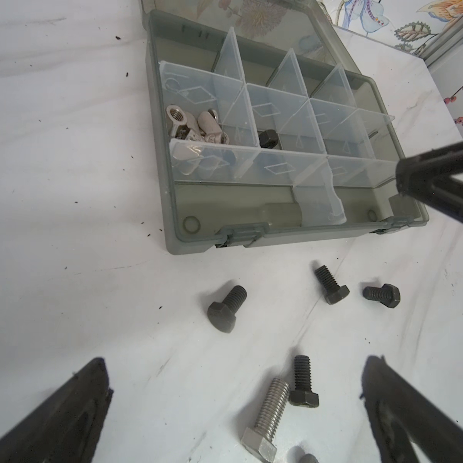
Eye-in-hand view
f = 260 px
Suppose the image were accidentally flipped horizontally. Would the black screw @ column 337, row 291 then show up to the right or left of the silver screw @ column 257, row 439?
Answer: Left.
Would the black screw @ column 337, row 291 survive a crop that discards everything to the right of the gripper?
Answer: No.
